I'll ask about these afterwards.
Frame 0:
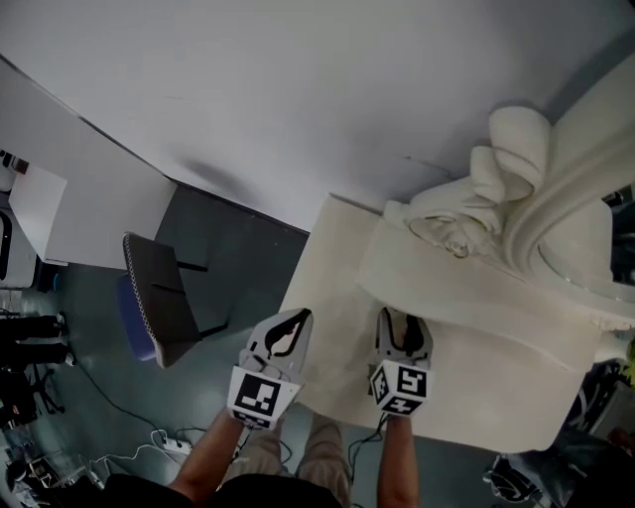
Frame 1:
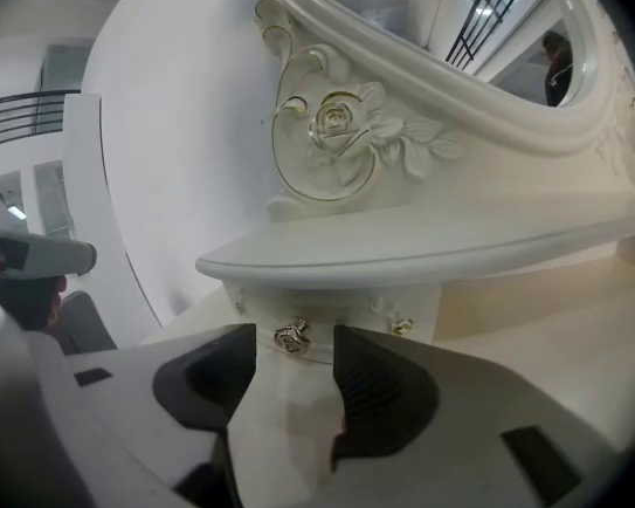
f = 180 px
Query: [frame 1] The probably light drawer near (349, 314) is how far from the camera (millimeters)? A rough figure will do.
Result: 99 mm.
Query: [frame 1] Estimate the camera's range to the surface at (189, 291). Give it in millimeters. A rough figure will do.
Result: 484 mm.
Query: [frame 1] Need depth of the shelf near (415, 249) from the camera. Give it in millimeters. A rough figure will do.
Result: 71 mm.
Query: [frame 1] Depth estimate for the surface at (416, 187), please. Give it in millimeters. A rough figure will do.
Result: 160 mm.
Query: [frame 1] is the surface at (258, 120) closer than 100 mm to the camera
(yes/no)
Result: No.
